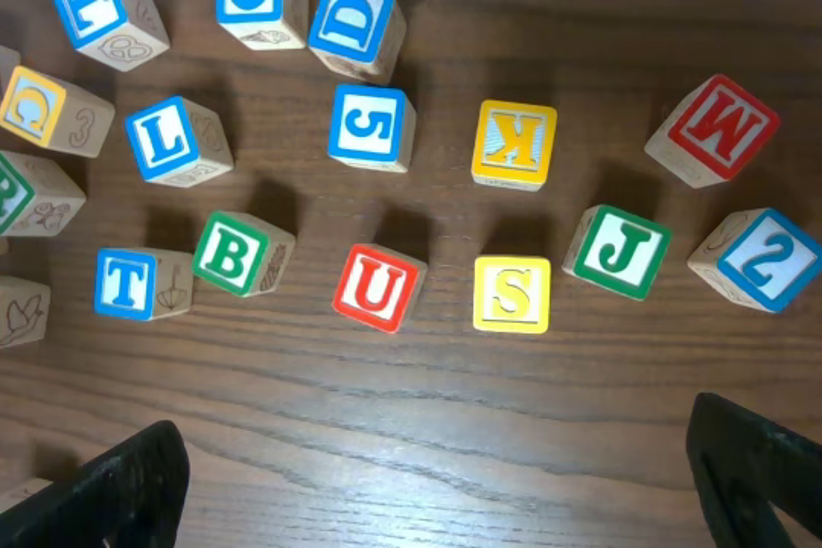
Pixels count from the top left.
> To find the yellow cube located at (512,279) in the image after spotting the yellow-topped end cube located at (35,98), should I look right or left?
right
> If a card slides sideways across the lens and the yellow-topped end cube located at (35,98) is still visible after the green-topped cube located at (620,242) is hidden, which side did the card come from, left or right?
right
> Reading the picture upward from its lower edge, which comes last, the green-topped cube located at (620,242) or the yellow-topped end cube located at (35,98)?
the yellow-topped end cube
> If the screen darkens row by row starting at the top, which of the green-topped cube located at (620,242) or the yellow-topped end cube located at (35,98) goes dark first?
the yellow-topped end cube
